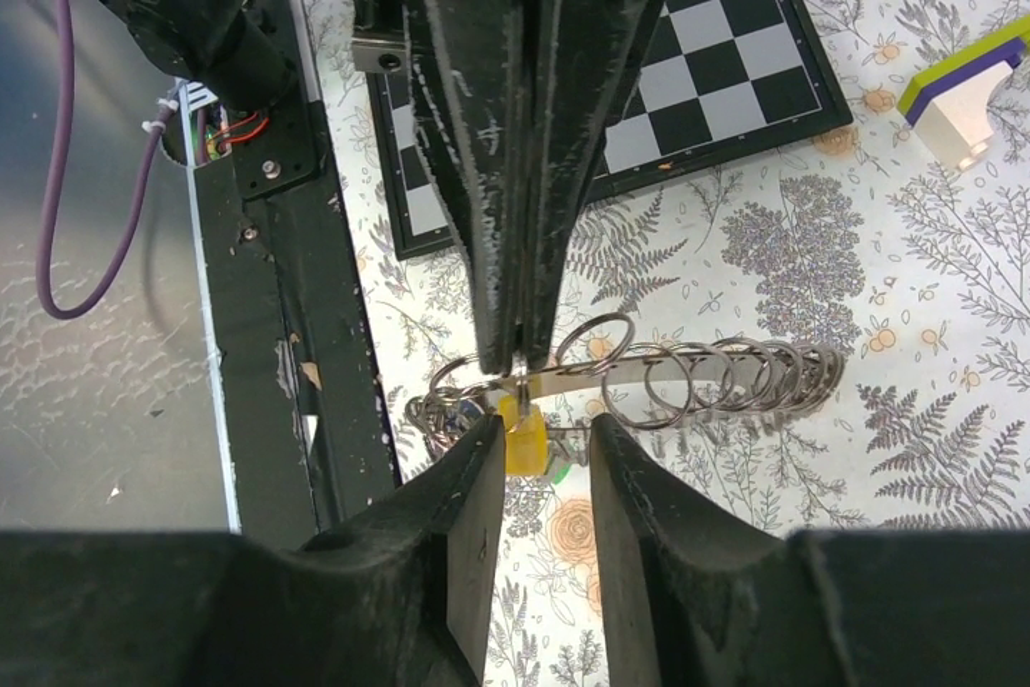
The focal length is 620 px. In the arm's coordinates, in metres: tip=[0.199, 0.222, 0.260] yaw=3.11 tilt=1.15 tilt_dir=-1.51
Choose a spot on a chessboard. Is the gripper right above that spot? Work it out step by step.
Chessboard: pixel (738, 93)
Going straight down, the gripper lands at: (630, 481)
Offset right in the image ~ 0.083 m
Offset up in the image ~ 0.251 m
Image right, in the arm's axes = (cos(yaw), sin(yaw)) = (cos(3.11), sin(3.11)) = (-1.000, 0.032)
Image up, in the arm's axes = (-sin(yaw), cos(yaw)) = (-0.032, -1.000)
Move = offset right * image right + offset up * image up = 0.083 * (-1.000, 0.032) + 0.251 * (-0.032, -1.000) = (-0.091, -0.248) m
Goal = tip + move = (0.199, 0.222) + (-0.091, -0.248) = (0.108, -0.026) m
Distance to move = sqrt((-0.091)**2 + (-0.248)**2) = 0.264 m
Lined up (within 0.02 m)? 0.264 >= 0.02, so no
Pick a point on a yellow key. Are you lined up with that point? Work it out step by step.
Yellow key: pixel (528, 465)
Going straight down, the gripper lands at: (630, 481)
Offset right in the image ~ -0.010 m
Offset up in the image ~ -0.008 m (measured in the arm's xy plane; from this camera angle, the point appears above the landing spot)
Image right, in the arm's axes = (cos(yaw), sin(yaw)) = (cos(3.11), sin(3.11)) = (-1.000, 0.032)
Image up, in the arm's axes = (-sin(yaw), cos(yaw)) = (-0.032, -1.000)
Move = offset right * image right + offset up * image up = -0.010 * (-1.000, 0.032) + (-0.008) * (-0.032, -1.000) = (0.010, 0.008) m
Goal = tip + move = (0.199, 0.222) + (0.010, 0.008) = (0.209, 0.230) m
Distance to move = sqrt(0.010**2 + 0.008**2) = 0.013 m
Lined up (within 0.02 m)? 0.013 < 0.02, so yes
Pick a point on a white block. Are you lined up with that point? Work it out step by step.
White block: pixel (954, 129)
Going straight down, the gripper lands at: (630, 481)
Offset right in the image ~ 0.205 m
Offset up in the image ~ 0.203 m
Image right, in the arm's axes = (cos(yaw), sin(yaw)) = (cos(3.11), sin(3.11)) = (-1.000, 0.032)
Image up, in the arm's axes = (-sin(yaw), cos(yaw)) = (-0.032, -1.000)
Move = offset right * image right + offset up * image up = 0.205 * (-1.000, 0.032) + 0.203 * (-0.032, -1.000) = (-0.211, -0.196) m
Goal = tip + move = (0.199, 0.222) + (-0.211, -0.196) = (-0.012, 0.026) m
Distance to move = sqrt((-0.211)**2 + (-0.196)**2) = 0.288 m
Lined up (within 0.02 m)? 0.288 >= 0.02, so no
